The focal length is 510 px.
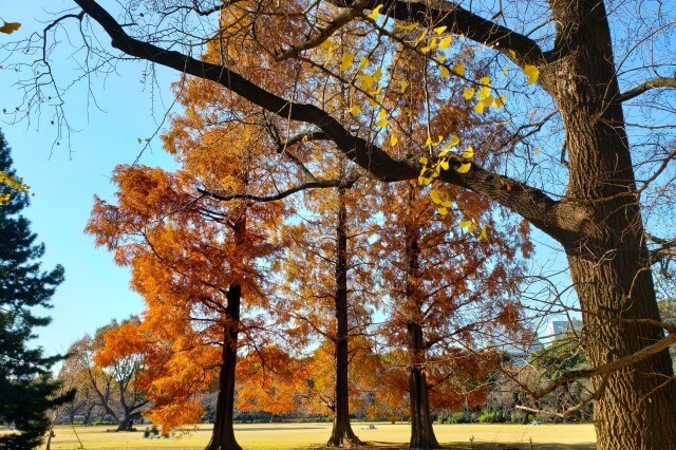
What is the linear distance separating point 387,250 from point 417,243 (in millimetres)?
859

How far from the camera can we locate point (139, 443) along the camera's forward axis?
20.0 m

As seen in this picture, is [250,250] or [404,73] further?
[250,250]

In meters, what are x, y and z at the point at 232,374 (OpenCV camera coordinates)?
(-2.79, 3.96, 13.62)

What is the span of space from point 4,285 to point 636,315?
698 inches

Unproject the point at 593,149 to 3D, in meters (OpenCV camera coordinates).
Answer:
(1.83, -0.54, 3.69)

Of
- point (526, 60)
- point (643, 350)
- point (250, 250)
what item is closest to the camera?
point (643, 350)

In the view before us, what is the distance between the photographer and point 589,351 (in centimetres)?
343

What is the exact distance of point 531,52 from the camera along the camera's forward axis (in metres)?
3.85

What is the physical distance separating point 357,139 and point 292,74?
1157 millimetres

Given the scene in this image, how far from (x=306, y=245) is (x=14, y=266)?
384 inches

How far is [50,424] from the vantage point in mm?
14328

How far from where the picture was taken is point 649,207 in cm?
310

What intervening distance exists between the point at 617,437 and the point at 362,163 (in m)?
2.51

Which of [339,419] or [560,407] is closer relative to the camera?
[560,407]

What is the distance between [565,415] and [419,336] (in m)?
11.5

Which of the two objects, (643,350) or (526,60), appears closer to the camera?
(643,350)

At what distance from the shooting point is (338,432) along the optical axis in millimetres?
14562

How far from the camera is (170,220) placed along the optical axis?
12586 millimetres

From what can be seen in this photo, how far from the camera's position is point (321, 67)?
7.39 feet

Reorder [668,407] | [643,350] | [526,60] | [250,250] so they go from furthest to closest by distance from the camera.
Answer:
[250,250]
[526,60]
[668,407]
[643,350]

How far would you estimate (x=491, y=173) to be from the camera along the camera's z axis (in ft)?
12.6

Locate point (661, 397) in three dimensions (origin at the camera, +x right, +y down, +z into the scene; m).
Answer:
(2.03, 1.08, 3.22)
